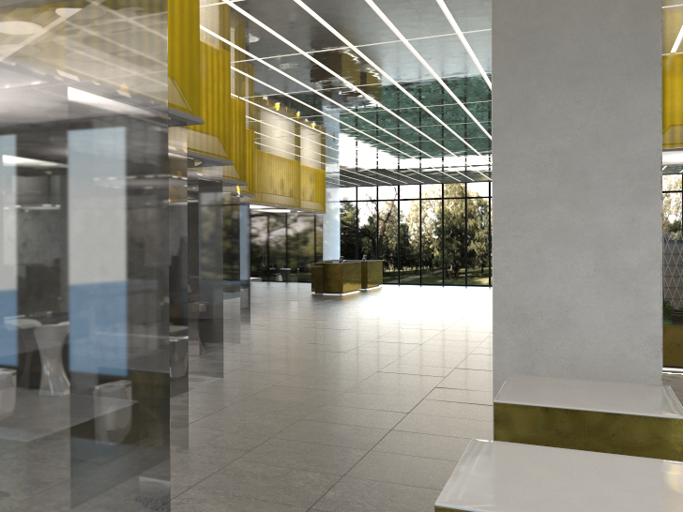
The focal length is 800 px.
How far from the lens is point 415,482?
8.72 metres

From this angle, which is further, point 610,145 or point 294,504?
point 610,145

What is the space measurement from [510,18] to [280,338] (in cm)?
1250

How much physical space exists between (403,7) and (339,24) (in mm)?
1156

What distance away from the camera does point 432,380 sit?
50.2 ft

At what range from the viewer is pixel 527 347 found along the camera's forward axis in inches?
397

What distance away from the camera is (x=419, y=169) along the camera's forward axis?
132 feet

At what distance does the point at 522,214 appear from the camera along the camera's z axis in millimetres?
10085

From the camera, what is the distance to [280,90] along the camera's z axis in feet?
60.6

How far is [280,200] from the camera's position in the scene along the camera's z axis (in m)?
32.2

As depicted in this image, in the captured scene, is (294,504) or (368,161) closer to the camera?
(294,504)

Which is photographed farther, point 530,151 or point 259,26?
point 259,26

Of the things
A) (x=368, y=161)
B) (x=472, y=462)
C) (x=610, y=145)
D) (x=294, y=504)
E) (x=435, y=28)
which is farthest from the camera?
(x=368, y=161)

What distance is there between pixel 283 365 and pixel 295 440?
6.23 metres

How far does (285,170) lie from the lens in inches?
1287

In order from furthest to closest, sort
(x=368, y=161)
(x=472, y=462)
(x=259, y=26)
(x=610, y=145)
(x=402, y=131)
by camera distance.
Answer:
(x=368, y=161)
(x=402, y=131)
(x=259, y=26)
(x=610, y=145)
(x=472, y=462)

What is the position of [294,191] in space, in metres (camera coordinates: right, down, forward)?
(-1.93, -2.64, 33.75)

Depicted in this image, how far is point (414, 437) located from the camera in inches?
422

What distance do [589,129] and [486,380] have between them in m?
6.69

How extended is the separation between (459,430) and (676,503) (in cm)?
679

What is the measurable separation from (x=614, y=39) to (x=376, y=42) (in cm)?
541

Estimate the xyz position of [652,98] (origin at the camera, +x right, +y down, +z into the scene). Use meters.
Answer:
(3.13, -1.66, 9.77)

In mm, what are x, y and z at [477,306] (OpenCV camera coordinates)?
(4925, 1932, 33839)
